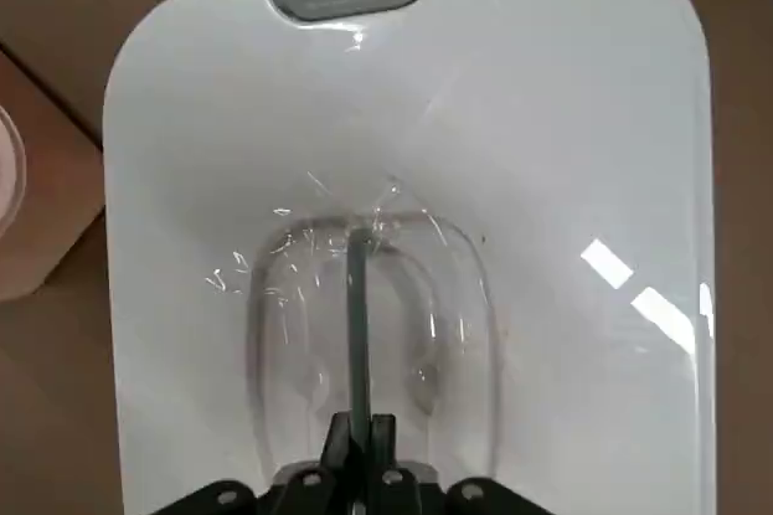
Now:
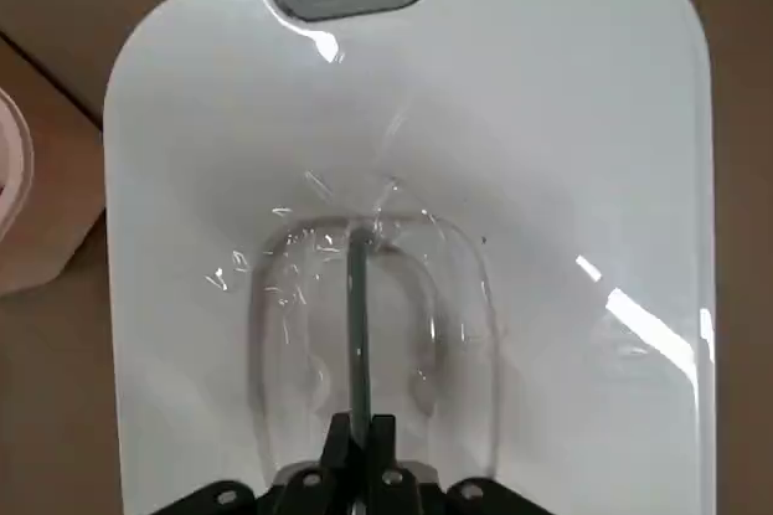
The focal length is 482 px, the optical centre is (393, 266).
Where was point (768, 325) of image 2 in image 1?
[749, 375]
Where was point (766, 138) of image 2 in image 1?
[754, 197]
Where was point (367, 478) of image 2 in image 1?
on the gripper
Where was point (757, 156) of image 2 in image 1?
[745, 214]
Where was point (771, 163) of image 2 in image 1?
[757, 220]
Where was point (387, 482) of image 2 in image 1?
on the gripper
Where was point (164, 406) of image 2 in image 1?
[168, 457]
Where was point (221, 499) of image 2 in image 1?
on the gripper
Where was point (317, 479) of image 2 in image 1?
on the gripper
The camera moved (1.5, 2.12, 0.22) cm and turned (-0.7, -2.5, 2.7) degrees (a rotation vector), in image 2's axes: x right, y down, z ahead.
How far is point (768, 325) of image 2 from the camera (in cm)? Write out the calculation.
Match in image 1: (749, 375)
Lens distortion: small
Corrected for the turn = (749, 375) rotated by (0.7, 2.5, -2.7) degrees = (786, 355)
Shift in y = 355 - 325 = 30 px
Pixels from centre = 355 - 266 = 89 px
Depth = (focal length * move down - pixels from centre * move ahead) / shift = (482 * 2.12 - 89 * 0.22) / 30 = (1021.84 - 19.58) / 30 = 1002.26 / 30 = 33.4 cm
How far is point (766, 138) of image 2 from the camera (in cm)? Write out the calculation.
Match in image 1: (754, 197)
Lens distortion: small
Corrected for the turn = (754, 197) rotated by (0.7, 2.5, -2.7) degrees = (785, 170)
Shift in y = 170 - 138 = 32 px
Pixels from centre = 170 - 266 = -96 px
Depth = (focal length * move down - pixels from centre * move ahead) / shift = (482 * 2.12 - (-96) * 0.22) / 32 = (1021.84 - (-21.12)) / 32 = 1042.96 / 32 = 32.6 cm
